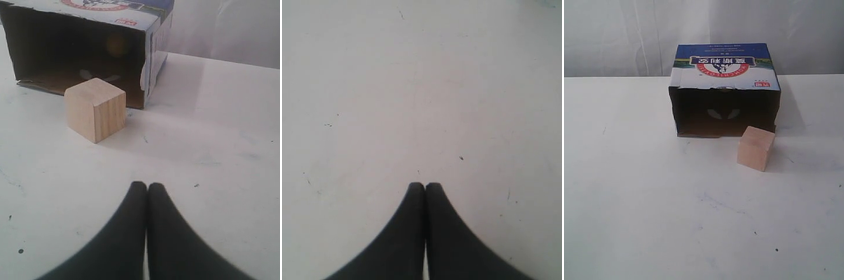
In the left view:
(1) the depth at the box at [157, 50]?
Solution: Approximately 0.506 meters.
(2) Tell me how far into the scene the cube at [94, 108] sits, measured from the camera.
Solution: Approximately 0.365 meters.
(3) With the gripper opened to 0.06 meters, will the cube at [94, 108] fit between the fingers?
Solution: Nope.
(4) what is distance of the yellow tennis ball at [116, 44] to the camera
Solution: Approximately 0.626 meters.
